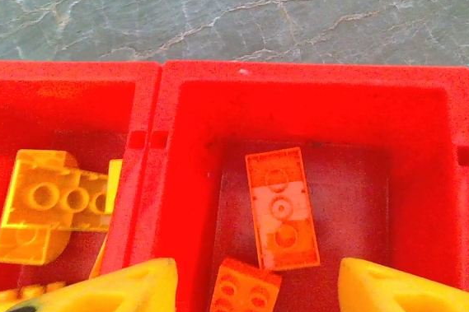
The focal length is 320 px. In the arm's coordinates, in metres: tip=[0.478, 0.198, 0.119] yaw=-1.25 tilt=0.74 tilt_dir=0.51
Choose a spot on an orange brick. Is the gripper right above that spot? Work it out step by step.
Orange brick: pixel (246, 291)
Going straight down, the gripper lands at: (282, 260)
Error right in the picture ~ -0.019 m
Error up in the picture ~ -0.015 m
Picture right, in the arm's axes = (cos(yaw), sin(yaw)) = (cos(-1.25), sin(-1.25)) = (0.315, -0.949)
Picture up, in the arm's axes = (-sin(yaw), cos(yaw)) = (0.949, 0.315)
Move = error right * picture right + error up * picture up = -0.019 * (0.315, -0.949) + (-0.015) * (0.949, 0.315) = (-0.020, 0.013) m
New position = tip + move = (0.478, 0.198) + (-0.020, 0.013) = (0.458, 0.211) m
Distance to move = sqrt((-0.020)**2 + 0.013**2) = 0.024 m
Lined up (within 0.02 m)? 0.024 >= 0.02, so no
